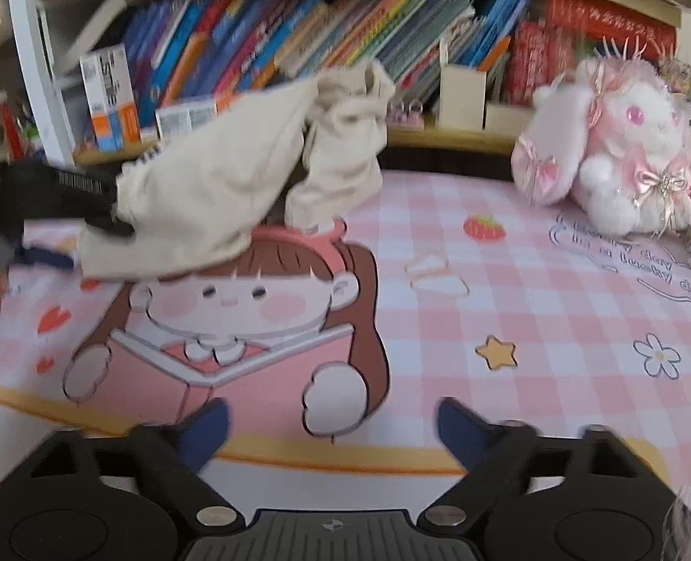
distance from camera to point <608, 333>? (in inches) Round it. 8in
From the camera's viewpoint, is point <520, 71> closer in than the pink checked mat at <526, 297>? No
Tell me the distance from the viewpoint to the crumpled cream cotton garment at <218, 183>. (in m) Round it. 0.28m
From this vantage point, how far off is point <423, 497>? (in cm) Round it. 14cm
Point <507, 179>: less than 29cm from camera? No
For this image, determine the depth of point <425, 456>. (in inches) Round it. 6in
